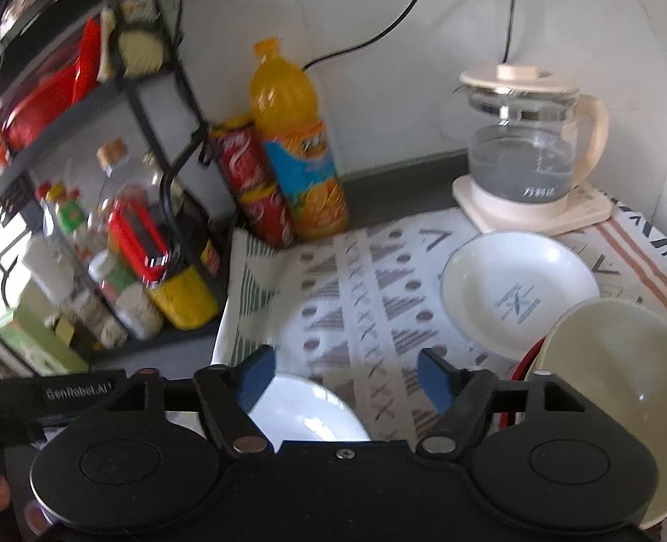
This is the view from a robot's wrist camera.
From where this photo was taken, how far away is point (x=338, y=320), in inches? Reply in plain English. Relative to the camera, point (x=338, y=320) sits at a depth of 13.7 in.
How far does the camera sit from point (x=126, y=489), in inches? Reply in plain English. Measured from the camera, point (x=126, y=489) is 1.5 in away.
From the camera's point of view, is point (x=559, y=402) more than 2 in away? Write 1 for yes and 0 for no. 1
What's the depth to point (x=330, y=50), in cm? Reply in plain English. The distance between the lens and point (x=330, y=50) is 36.2 cm.
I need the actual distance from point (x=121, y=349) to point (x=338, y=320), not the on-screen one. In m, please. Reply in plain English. The Euclidean distance from point (x=121, y=349) to point (x=338, y=320) measures 0.328 m.
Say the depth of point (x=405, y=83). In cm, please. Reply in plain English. In this image, the depth of point (x=405, y=83) is roughly 40.4 cm.
